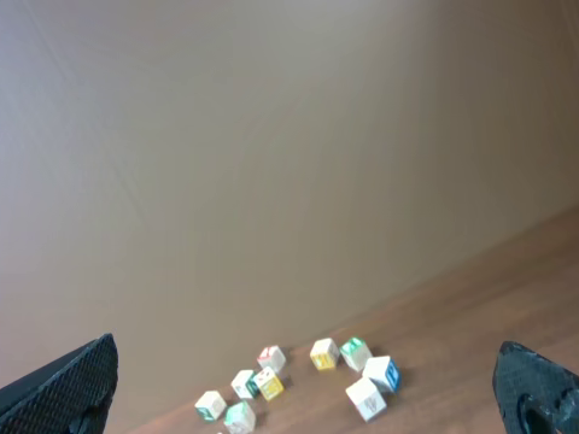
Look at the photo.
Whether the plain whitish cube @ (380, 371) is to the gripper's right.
Yes
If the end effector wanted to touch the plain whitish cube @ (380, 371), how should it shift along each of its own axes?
3.4 in right, then 11.4 in down, then 10.8 in forward
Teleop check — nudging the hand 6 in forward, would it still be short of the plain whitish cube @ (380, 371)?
Yes
